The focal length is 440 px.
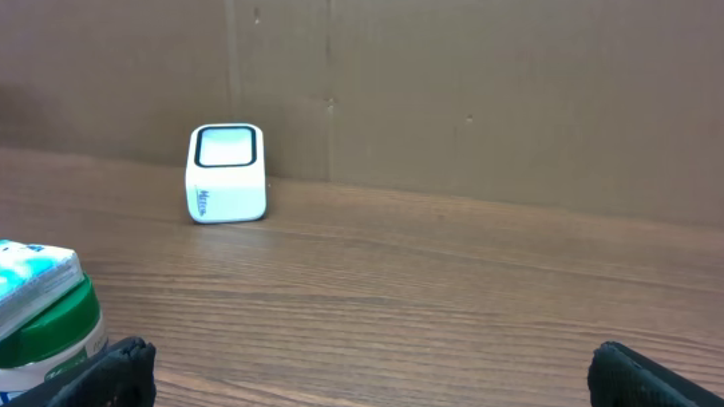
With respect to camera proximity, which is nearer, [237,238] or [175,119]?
[237,238]

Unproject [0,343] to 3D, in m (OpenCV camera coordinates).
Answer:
(-0.189, 0.074, 0.236)

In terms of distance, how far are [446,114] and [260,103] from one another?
0.265 meters

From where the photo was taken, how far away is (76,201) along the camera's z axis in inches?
22.60

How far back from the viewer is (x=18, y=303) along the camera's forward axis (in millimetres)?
236

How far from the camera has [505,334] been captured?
367 mm

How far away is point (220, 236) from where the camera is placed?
0.503 metres

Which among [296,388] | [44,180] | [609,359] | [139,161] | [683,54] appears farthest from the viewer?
[139,161]

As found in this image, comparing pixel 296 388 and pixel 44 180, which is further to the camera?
pixel 44 180

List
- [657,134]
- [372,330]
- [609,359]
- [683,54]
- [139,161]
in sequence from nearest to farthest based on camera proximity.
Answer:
[609,359] < [372,330] < [683,54] < [657,134] < [139,161]

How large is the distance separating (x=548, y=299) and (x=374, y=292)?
0.552 ft

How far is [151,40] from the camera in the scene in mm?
628

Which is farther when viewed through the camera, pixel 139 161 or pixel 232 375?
pixel 139 161

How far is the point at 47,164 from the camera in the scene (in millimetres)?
687

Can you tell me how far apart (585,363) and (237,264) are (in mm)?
334

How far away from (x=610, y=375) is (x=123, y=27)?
0.727 metres

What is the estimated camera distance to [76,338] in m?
0.260

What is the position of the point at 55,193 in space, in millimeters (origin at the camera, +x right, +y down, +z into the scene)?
(-406, -13, 593)

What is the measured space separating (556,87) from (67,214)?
623 mm

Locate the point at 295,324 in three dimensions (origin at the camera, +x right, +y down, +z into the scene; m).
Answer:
(-0.056, 0.103, 0.372)

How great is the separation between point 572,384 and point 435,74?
396mm

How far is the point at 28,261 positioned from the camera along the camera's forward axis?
25.3 centimetres

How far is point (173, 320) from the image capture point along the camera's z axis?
37.3 cm
